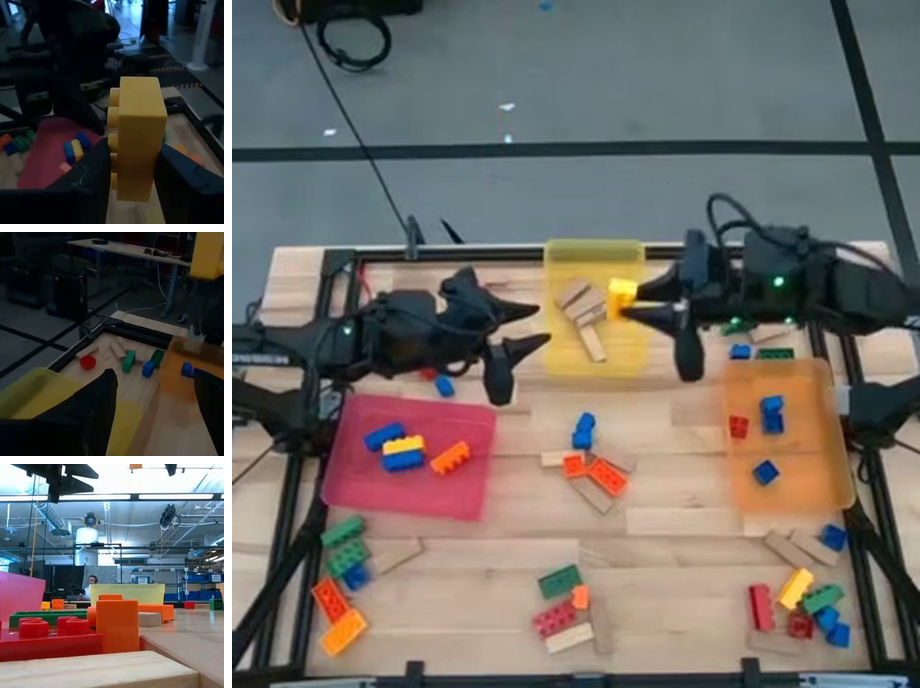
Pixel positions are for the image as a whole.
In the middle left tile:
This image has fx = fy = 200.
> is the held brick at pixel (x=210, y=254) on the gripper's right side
Yes.
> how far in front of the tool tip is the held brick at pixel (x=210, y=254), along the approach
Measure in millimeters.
64 mm more.
